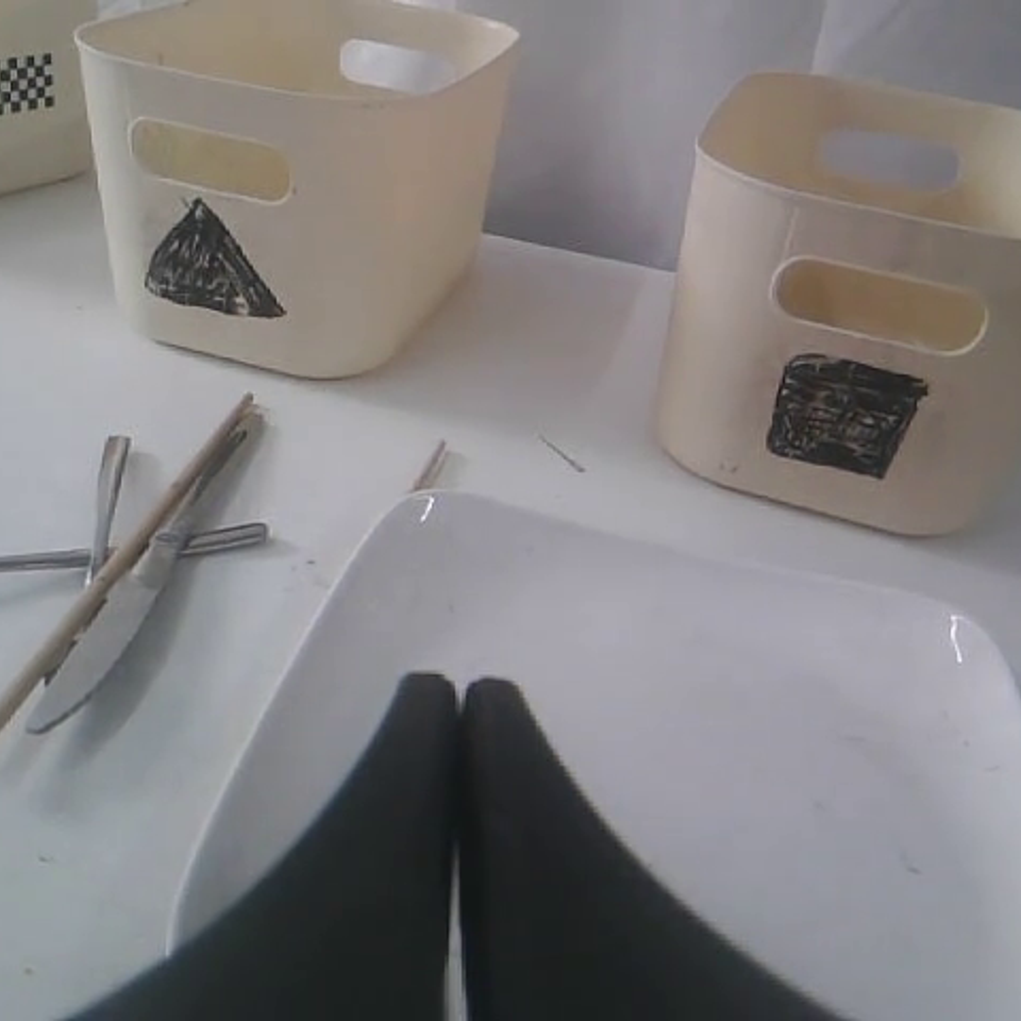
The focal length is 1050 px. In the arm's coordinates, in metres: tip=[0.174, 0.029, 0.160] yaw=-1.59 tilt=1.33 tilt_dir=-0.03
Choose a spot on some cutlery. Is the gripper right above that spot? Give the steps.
Cutlery: at (107, 579)
Going straight down, the gripper lands: below the picture
Offset right in the picture ≈ -0.116 m
Offset up in the picture ≈ 0.211 m
Picture right, in the arm's axes = (cos(yaw), sin(yaw)) = (cos(-1.59), sin(-1.59)) = (-0.019, -1.000)
Picture up, in the arm's axes = (-sin(yaw), cos(yaw)) = (1.000, -0.019)
Move = offset right · picture right + offset up · picture up = -0.116 · (-0.019, -1.000) + 0.211 · (1.000, -0.019) = (0.213, 0.112) m
Target = tip + move = (0.174, 0.029) + (0.213, 0.112) = (0.387, 0.141) m
Length of the move = √(0.213² + 0.112²) = 0.241 m
Lined up (within 0.02 m)? 0.241 ≥ 0.02, so no
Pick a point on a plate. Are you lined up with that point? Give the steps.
Plate: at (673, 726)
Going straight down, the gripper lands: below the picture
Offset right in the picture ≈ 0.085 m
Offset up in the picture ≈ 0.165 m
Picture right, in the arm's axes = (cos(yaw), sin(yaw)) = (cos(-1.59), sin(-1.59)) = (-0.019, -1.000)
Picture up, in the arm's axes = (-sin(yaw), cos(yaw)) = (1.000, -0.019)
Move = offset right · picture right + offset up · picture up = 0.085 · (-0.019, -1.000) + 0.165 · (1.000, -0.019) = (0.163, -0.088) m
Target = tip + move = (0.174, 0.029) + (0.163, -0.088) = (0.337, -0.059) m
Length of the move = √(0.163² + (-0.088)²) = 0.185 m
Lined up (within 0.02 m)? 0.185 ≥ 0.02, so no
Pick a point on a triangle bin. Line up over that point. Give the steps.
Triangle bin: at (292, 179)
Going straight down, the gripper lands: below the picture
Offset right in the picture ≈ -0.069 m
Offset up in the picture ≈ 0.386 m
Picture right, in the arm's axes = (cos(yaw), sin(yaw)) = (cos(-1.59), sin(-1.59)) = (-0.019, -1.000)
Picture up, in the arm's axes = (-sin(yaw), cos(yaw)) = (1.000, -0.019)
Move = offset right · picture right + offset up · picture up = -0.069 · (-0.019, -1.000) + 0.386 · (1.000, -0.019) = (0.387, 0.062) m
Target = tip + move = (0.174, 0.029) + (0.387, 0.062) = (0.561, 0.091) m
Length of the move = √(0.387² + 0.062²) = 0.392 m
Lined up to begin with (within 0.02 m)? 0.392 ≥ 0.02, so no
